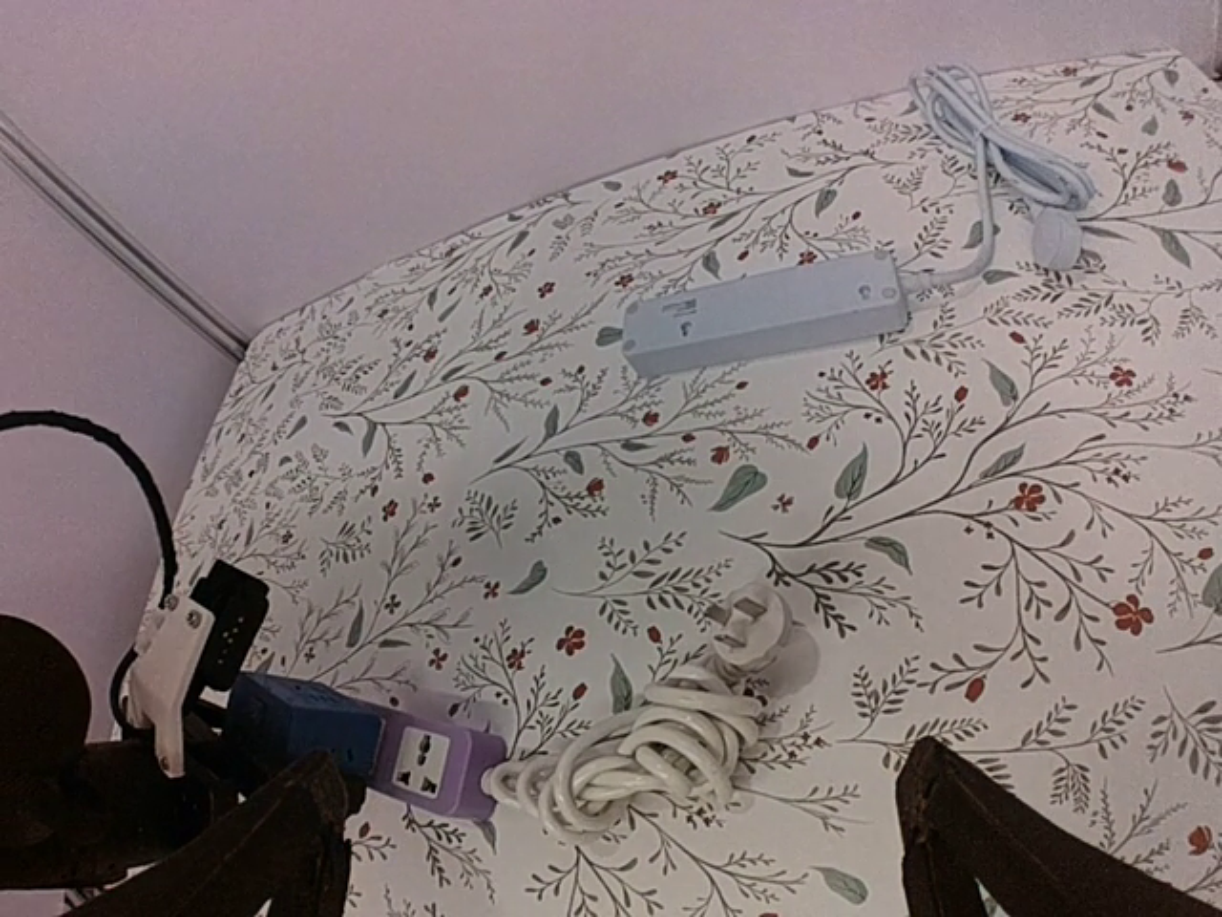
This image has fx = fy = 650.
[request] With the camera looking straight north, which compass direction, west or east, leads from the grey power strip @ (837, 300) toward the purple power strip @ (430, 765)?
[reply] west
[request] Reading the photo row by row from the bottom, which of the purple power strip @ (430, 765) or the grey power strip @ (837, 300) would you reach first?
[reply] the purple power strip
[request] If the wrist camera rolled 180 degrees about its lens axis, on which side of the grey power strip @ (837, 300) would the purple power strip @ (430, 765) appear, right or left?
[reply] right
